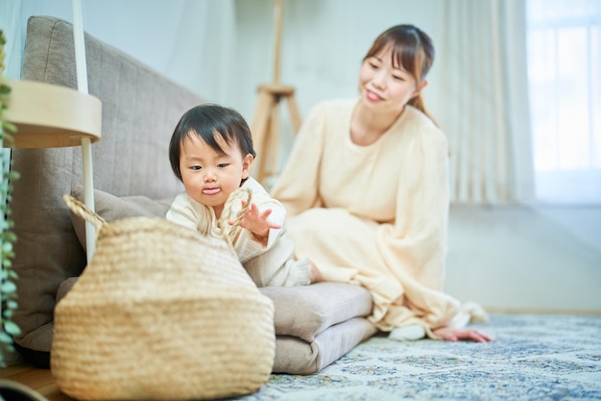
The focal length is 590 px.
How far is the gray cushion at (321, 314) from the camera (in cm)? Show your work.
Endpoints: (274, 315), (372, 307)
Physical size ~ 20.8 cm
Apparent size = sqrt((372 - 274)**2 + (315 - 307)**2) = 98 px
Depth = focal length * physical size / apparent size = 590 * 20.8 / 98 = 125.2 cm
